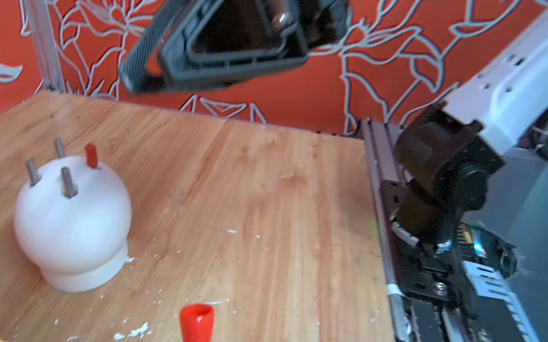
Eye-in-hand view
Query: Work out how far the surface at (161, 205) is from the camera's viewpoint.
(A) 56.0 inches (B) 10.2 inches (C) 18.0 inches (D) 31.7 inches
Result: (C)
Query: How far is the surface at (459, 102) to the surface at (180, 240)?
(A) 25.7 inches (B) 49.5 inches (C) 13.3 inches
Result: (C)
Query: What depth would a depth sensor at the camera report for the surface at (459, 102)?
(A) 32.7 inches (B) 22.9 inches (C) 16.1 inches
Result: (C)
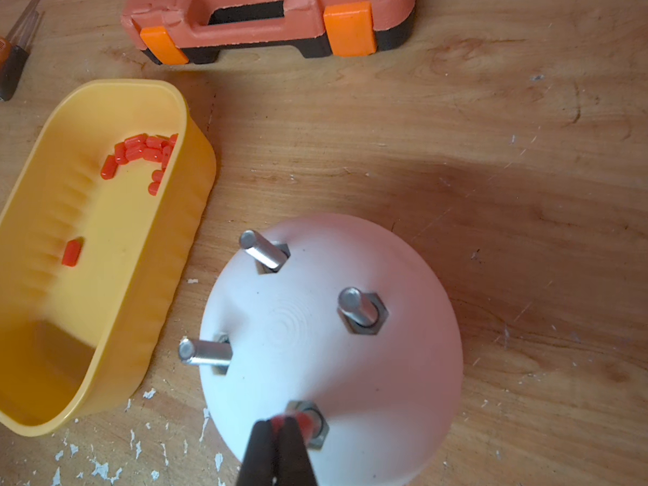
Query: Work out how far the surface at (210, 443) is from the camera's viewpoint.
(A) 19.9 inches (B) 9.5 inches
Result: (B)
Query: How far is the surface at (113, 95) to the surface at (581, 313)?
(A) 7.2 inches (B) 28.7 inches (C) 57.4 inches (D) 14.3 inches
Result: (D)
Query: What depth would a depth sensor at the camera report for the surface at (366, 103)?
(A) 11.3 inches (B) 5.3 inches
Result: (A)
